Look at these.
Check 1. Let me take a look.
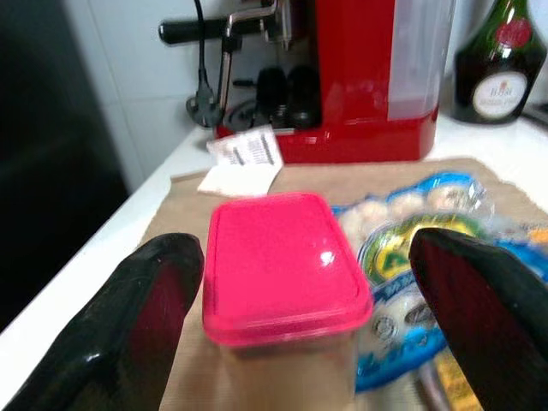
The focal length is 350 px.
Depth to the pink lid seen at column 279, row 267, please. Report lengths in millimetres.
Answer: 135 mm
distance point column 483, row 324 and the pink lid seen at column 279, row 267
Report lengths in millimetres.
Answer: 77 mm
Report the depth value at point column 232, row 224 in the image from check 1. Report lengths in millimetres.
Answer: 162 mm
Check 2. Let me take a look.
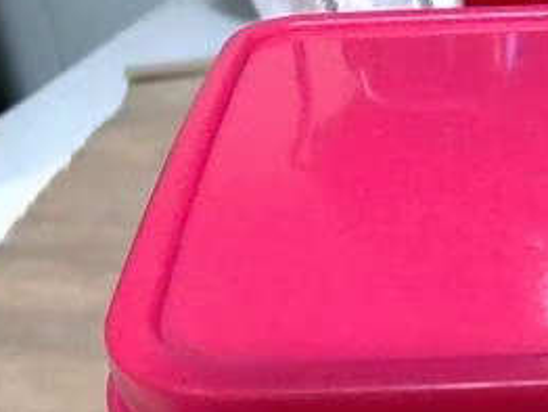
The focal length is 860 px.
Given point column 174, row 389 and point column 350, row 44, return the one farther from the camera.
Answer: point column 350, row 44
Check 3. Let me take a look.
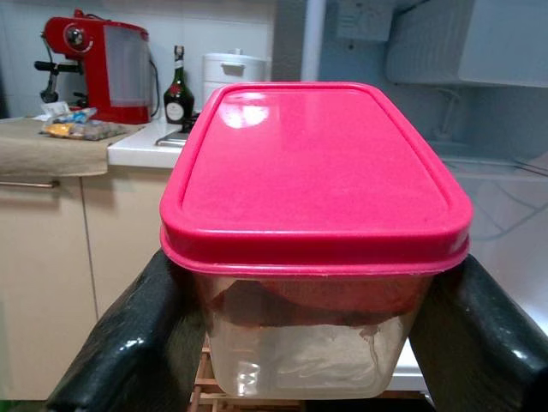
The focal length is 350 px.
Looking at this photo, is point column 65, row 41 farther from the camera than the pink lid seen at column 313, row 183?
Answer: yes
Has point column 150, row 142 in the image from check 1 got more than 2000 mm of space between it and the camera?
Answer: no
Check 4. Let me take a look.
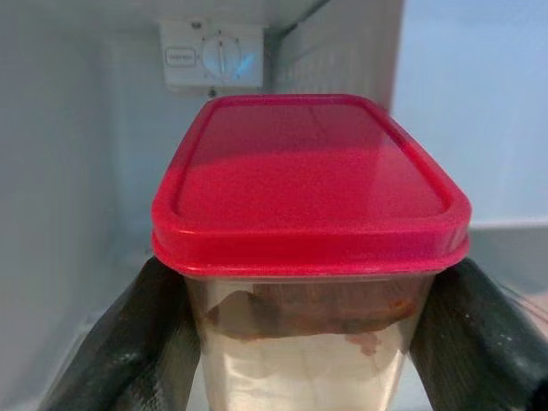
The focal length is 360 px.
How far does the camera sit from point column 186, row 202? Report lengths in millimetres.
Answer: 66 mm
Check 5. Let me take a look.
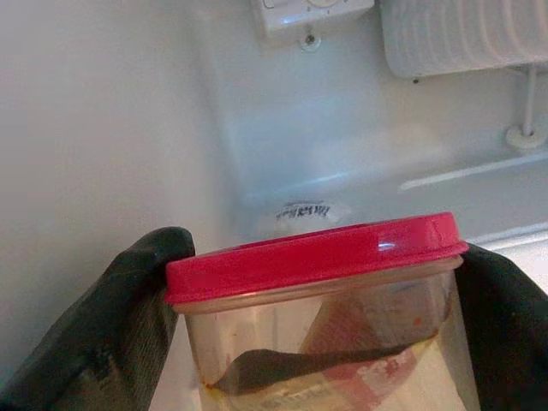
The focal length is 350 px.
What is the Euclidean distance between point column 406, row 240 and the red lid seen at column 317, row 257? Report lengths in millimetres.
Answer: 17 mm
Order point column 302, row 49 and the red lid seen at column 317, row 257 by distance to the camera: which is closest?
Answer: the red lid seen at column 317, row 257
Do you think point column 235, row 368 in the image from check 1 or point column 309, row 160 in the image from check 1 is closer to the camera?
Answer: point column 235, row 368 in the image from check 1
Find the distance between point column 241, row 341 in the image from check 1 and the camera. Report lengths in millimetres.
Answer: 111 mm
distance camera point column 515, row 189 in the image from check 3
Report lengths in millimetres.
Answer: 479 mm
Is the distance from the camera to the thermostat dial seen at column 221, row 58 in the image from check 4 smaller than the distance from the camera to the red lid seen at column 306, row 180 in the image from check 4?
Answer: no
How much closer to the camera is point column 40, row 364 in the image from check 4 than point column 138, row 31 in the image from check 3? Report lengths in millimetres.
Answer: 768 mm
